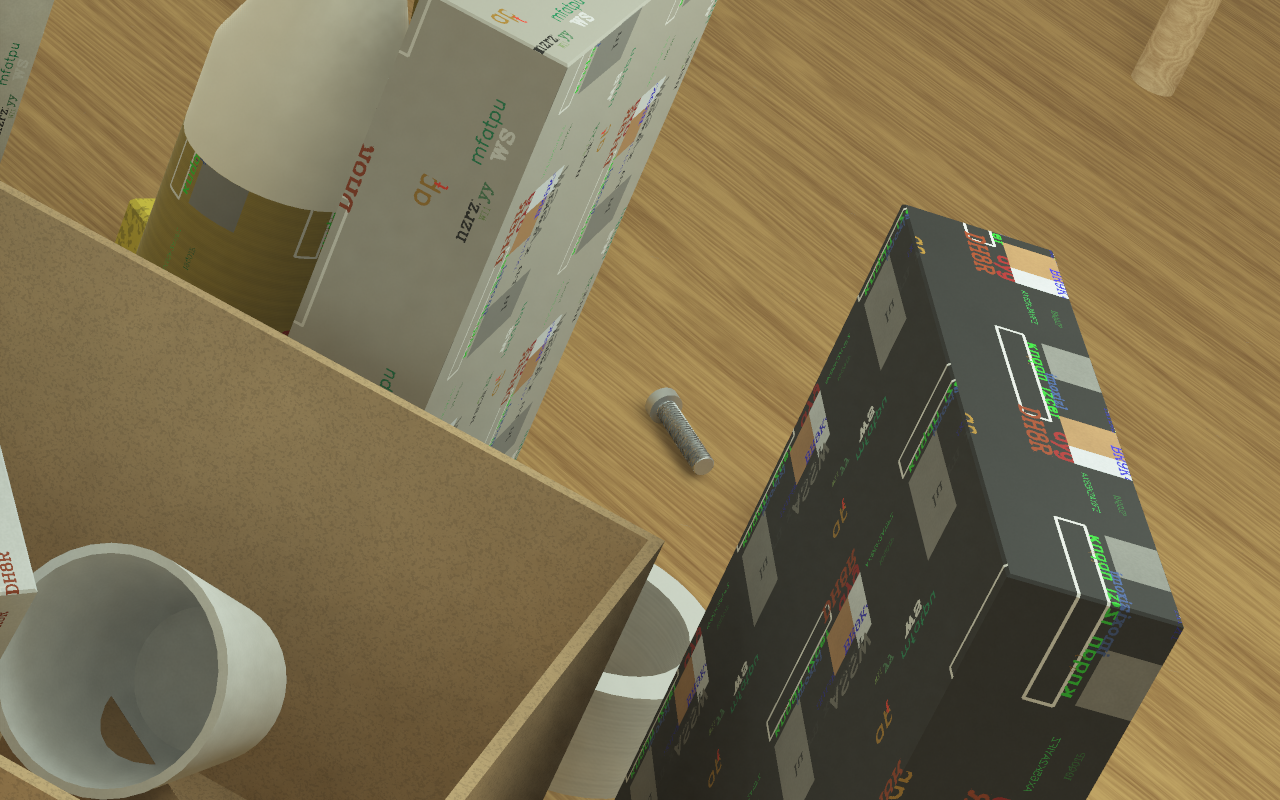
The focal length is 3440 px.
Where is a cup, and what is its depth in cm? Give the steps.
Position in the image: (139, 661)
Opposite edges: (14, 634), (267, 732)
Size in pixels = sqrt((267 - 14)^2 + (732 - 634)^2) = 271 px
Real size: about 8.7 cm
Depth = focal length * real size / size in pixels = 3440 * 8.7 / 271 = 110.4 cm
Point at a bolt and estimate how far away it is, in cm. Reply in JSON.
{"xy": [679, 428], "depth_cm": 149.2}
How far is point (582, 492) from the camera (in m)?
1.439
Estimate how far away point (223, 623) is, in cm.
100.7
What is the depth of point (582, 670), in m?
1.058
